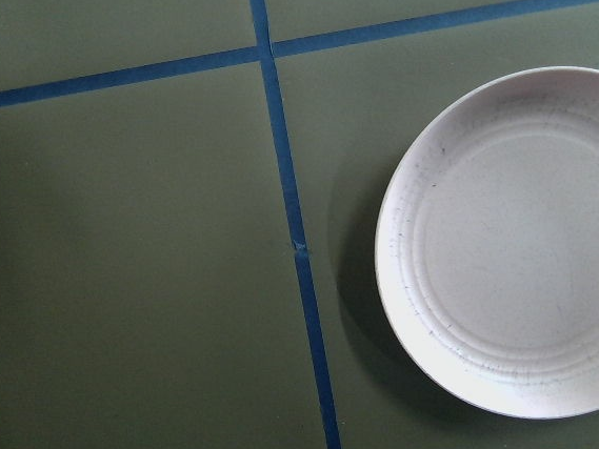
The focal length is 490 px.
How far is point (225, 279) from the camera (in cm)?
34.5
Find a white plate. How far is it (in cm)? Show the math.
Pixel: (501, 227)
Opposite edges: (500, 79), (500, 412)
Apparent size = 412 - 79 = 333 px
Physical size ≈ 22.0 cm
Depth = focal length × physical size / apparent size = 490 × 22.0 / 333 = 32.4 cm
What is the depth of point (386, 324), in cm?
35.1
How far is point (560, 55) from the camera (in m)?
0.335
